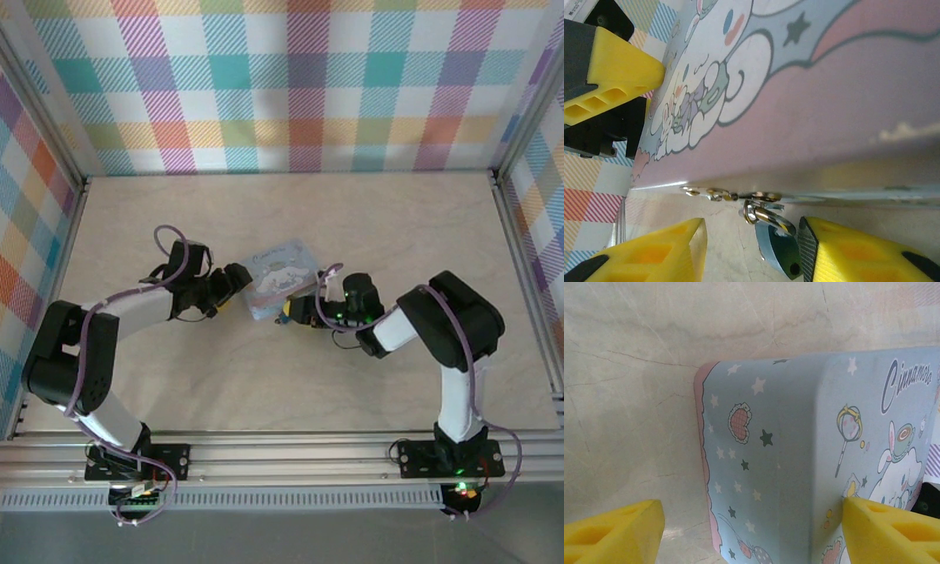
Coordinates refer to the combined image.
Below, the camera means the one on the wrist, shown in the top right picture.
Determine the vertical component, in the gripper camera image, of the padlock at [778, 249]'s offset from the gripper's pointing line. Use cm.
Down: 1.3 cm.
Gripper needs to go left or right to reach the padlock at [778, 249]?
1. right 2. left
1. right
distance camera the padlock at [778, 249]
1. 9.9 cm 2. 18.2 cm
1. 9.9 cm
